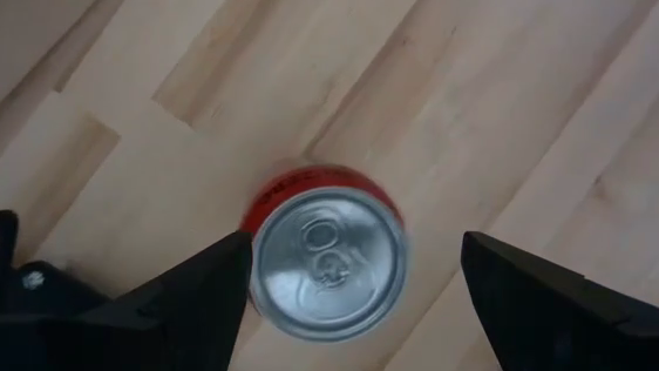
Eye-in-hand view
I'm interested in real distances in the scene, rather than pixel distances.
The spot at pixel (x=539, y=166) is how far from the spot at pixel (x=378, y=321)?
Answer:
I get 20.4 cm.
The spot at pixel (x=410, y=191) is how far from the spot at pixel (x=238, y=319)?
Answer:
I get 18.7 cm.
The spot at pixel (x=382, y=346) is how far from the spot at pixel (x=199, y=312)?
Answer:
I get 23.1 cm.
From where this photo was taken, how far away is the spot at pixel (x=588, y=121)?
Answer:
Approximately 27.4 cm.
farther from camera: the spot at pixel (x=238, y=319) than the spot at pixel (x=382, y=346)? (Y/N)
Answer:
N.
